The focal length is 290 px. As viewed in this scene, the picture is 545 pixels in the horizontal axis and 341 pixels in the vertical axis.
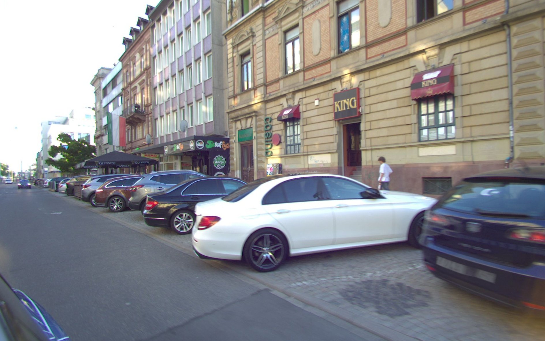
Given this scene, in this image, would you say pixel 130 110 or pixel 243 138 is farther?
pixel 130 110

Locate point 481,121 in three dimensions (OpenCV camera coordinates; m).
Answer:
(6.19, -1.42, 8.66)

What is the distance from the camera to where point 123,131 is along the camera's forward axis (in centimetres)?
3165

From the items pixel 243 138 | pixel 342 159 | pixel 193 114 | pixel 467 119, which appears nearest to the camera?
pixel 467 119

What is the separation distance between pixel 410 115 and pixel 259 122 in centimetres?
817

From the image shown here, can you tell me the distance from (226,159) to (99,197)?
8.09 meters

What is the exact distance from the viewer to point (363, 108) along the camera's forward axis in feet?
37.6

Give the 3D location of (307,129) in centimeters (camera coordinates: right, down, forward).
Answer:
(165, -187, 1370)

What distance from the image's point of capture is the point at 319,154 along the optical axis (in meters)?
13.3

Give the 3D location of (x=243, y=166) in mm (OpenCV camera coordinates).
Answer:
(-1790, -220, 17760)

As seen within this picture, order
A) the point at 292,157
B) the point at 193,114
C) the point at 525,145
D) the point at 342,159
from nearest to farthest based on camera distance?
the point at 525,145, the point at 342,159, the point at 292,157, the point at 193,114

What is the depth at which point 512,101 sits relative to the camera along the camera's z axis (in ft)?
26.5

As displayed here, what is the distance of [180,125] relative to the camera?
1952 cm

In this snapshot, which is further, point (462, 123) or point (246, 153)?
point (246, 153)

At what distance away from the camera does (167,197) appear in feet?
23.8

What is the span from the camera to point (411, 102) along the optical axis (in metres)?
10.2

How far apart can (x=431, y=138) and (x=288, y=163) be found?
22.0 feet

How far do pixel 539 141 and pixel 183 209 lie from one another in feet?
30.6

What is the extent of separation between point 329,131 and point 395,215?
325 inches

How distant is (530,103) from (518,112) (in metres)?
0.32

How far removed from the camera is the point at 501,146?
27.4 ft

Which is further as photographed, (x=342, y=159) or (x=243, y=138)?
(x=243, y=138)

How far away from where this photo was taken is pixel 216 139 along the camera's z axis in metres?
18.0
